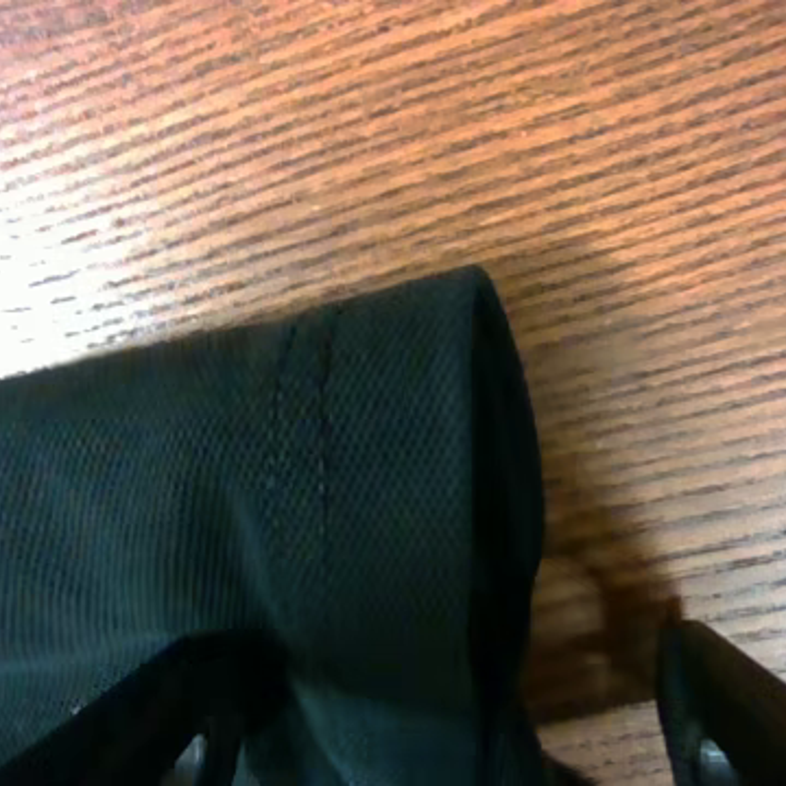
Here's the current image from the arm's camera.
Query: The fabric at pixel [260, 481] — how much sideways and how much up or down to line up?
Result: left: 2.2 cm, up: 3.1 cm
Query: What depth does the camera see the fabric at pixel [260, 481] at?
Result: 7.6 cm
